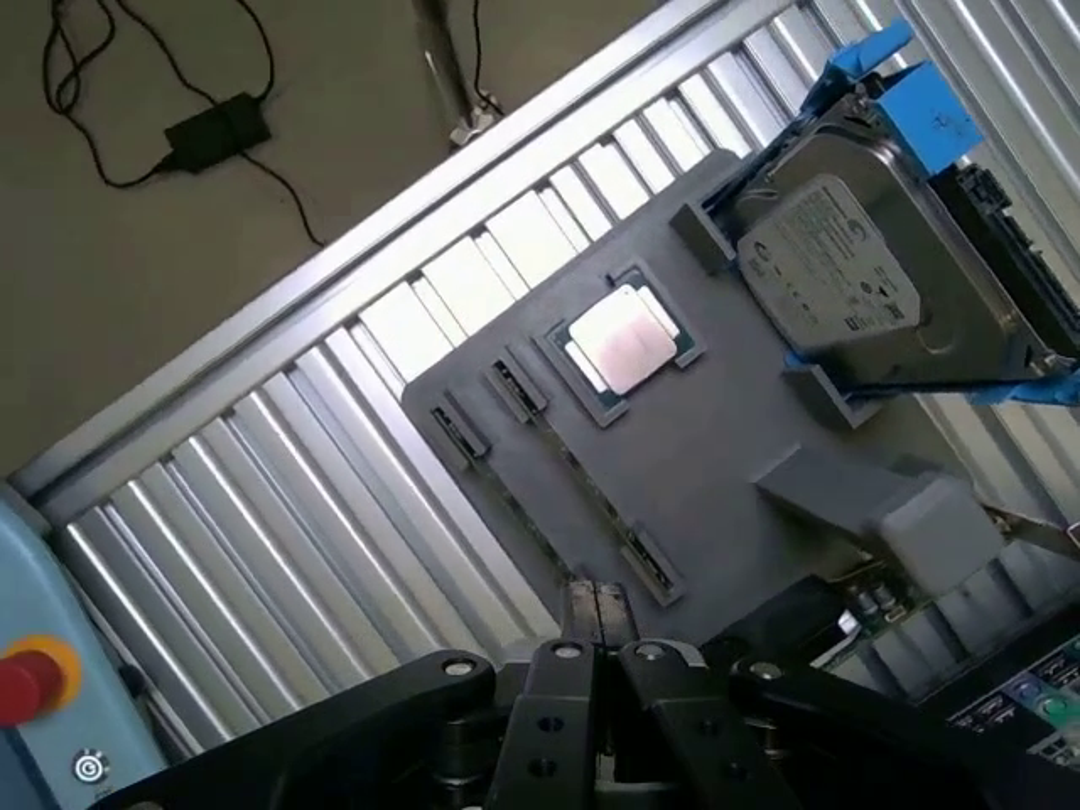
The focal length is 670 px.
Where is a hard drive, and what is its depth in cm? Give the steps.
Pixel: (844, 270)
Endpoints: (803, 122), (966, 385)
Size in the image = sqrt((966 - 803)^2 + (385 - 122)^2) = 309 px
True size: about 10.2 cm
Distance from the camera = focal length * true size / size in the image = 670 * 10.2 / 309 = 22.1 cm
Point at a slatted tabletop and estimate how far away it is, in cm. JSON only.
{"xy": [253, 508], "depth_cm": 34.4}
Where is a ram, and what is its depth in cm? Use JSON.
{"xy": [581, 480], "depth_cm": 32.9}
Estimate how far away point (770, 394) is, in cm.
32.8
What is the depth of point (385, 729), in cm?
9.0
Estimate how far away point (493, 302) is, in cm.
33.7
